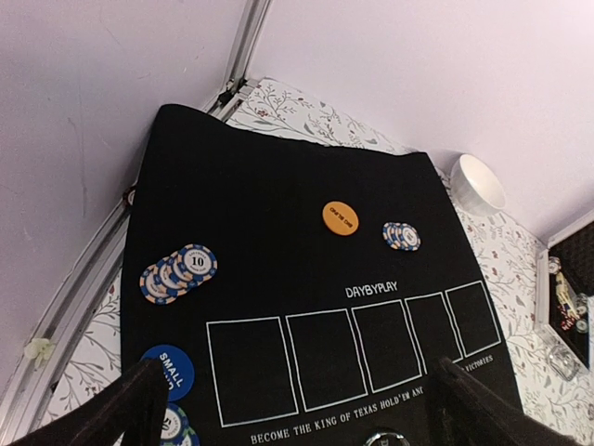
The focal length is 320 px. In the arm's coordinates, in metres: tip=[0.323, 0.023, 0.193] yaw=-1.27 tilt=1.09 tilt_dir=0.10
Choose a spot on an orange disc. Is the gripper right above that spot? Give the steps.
Orange disc: at (339, 216)
Spot straight below the gripper: (218, 397)
Offset right in the image ≈ 0.126 m
Offset up in the image ≈ 0.217 m
Image right, in the arm's axes = (cos(yaw), sin(yaw)) = (cos(-1.27), sin(-1.27)) = (0.296, -0.955)
Image up, in the arm's axes = (-sin(yaw), cos(yaw)) = (0.955, 0.296)
Move = offset right * image right + offset up * image up = 0.126 * (0.296, -0.955) + 0.217 * (0.955, 0.296) = (0.245, -0.056) m
Goal = tip + move = (0.323, 0.023) + (0.245, -0.056) = (0.568, -0.033) m
Length of the move = sqrt(0.245^2 + (-0.056)^2) = 0.251 m
Lined up (within 0.02 m)? 0.251 >= 0.02, so no
